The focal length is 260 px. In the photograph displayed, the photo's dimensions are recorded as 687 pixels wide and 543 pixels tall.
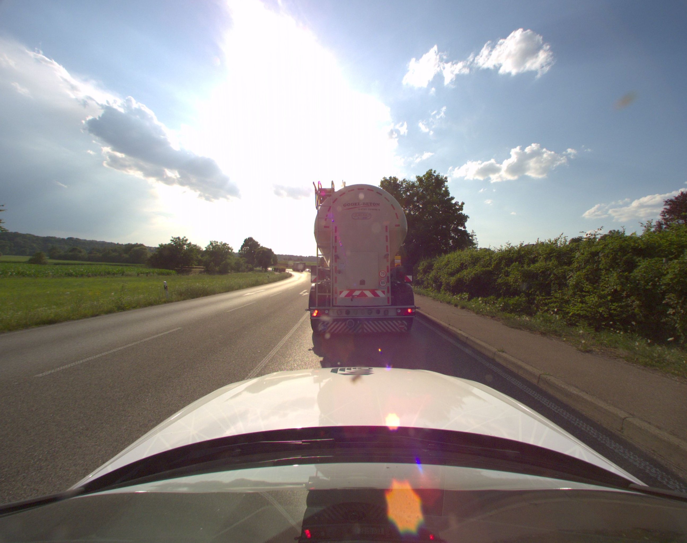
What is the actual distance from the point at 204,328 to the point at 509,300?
883 centimetres

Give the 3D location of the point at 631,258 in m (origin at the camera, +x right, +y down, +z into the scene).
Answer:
(5.80, -0.24, 5.26)

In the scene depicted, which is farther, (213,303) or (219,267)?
(219,267)

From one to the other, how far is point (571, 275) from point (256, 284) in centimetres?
2600

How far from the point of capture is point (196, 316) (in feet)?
29.1

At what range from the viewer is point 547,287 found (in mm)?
7046

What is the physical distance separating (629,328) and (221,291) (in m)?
20.3

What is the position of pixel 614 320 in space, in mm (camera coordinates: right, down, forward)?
(5444, 1032, 5263)

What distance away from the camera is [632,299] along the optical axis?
189 inches

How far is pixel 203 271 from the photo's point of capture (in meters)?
73.4

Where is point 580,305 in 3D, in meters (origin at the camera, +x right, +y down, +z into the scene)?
(5.13, 0.77, 5.68)

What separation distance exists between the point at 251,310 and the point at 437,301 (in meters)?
8.29

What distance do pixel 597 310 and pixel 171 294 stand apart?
16.8m

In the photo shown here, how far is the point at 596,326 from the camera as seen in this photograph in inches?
221

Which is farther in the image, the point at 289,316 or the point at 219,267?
the point at 219,267

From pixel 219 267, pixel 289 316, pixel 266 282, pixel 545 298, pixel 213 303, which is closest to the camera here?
pixel 545 298

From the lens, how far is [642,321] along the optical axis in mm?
4751

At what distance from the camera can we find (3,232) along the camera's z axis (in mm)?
25390

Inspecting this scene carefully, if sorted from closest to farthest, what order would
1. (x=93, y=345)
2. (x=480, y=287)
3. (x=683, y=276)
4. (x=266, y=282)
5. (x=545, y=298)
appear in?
(x=683, y=276)
(x=93, y=345)
(x=545, y=298)
(x=480, y=287)
(x=266, y=282)

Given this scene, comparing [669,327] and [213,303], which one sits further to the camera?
[213,303]

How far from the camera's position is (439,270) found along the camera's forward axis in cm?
1424

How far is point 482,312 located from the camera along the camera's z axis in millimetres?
8061

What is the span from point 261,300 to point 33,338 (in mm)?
8148
